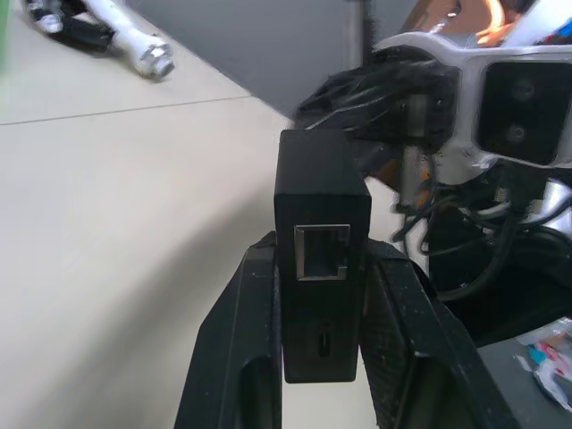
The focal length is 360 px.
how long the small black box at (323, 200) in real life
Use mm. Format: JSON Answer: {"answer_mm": 69}
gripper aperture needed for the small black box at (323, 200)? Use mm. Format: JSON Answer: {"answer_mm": 18}
